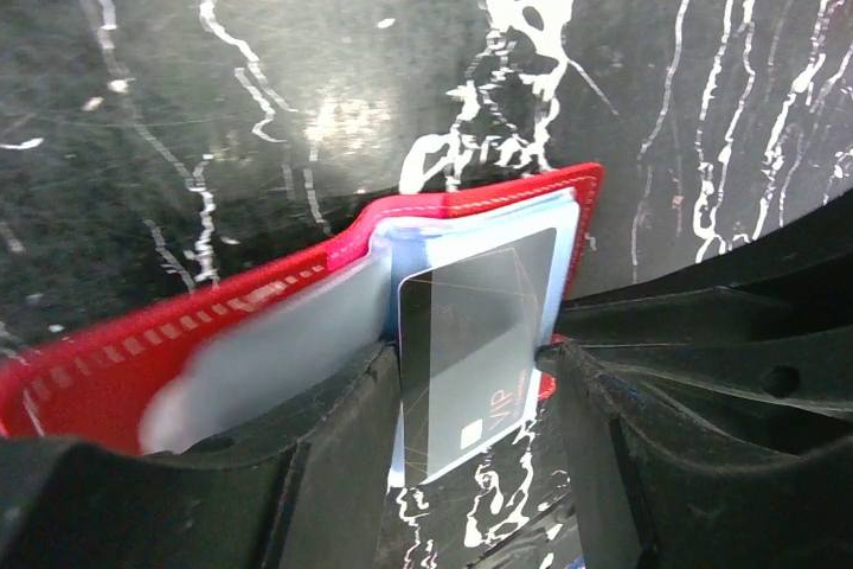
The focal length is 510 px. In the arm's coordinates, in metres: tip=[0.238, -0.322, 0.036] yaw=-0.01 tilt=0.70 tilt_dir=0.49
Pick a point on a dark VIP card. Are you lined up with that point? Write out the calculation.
Dark VIP card: pixel (472, 301)
Where the gripper would land, going straight down: (466, 340)
Offset right in the picture ~ 0.002 m
Offset up in the picture ~ 0.013 m
Picture right, in the arm's axes = (cos(yaw), sin(yaw)) = (cos(-0.01), sin(-0.01)) = (1.000, -0.010)
Picture up, in the arm's axes = (-sin(yaw), cos(yaw)) = (0.010, 1.000)
Move = offset right * picture right + offset up * picture up = 0.002 * (1.000, -0.010) + 0.013 * (0.010, 1.000) = (0.002, 0.013) m
New position = tip + move = (0.238, -0.322) + (0.002, 0.013) = (0.240, -0.309) m
Distance to move = sqrt(0.002**2 + 0.013**2) = 0.013 m
Lined up (within 0.02 m)? 0.013 < 0.02, so yes
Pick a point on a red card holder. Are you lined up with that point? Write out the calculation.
Red card holder: pixel (75, 388)
Where the gripper would land, going straight down: (466, 340)
Offset right in the picture ~ -0.090 m
Offset up in the picture ~ 0.019 m (measured in the arm's xy plane; from this camera angle, the point appears below the landing spot)
Picture right, in the arm's axes = (cos(yaw), sin(yaw)) = (cos(-0.01), sin(-0.01)) = (1.000, -0.010)
Picture up, in the arm's axes = (-sin(yaw), cos(yaw)) = (0.010, 1.000)
Move = offset right * picture right + offset up * picture up = -0.090 * (1.000, -0.010) + 0.019 * (0.010, 1.000) = (-0.090, 0.020) m
New position = tip + move = (0.238, -0.322) + (-0.090, 0.020) = (0.148, -0.302) m
Distance to move = sqrt((-0.090)**2 + 0.020**2) = 0.092 m
Lined up (within 0.02 m)? 0.092 >= 0.02, so no
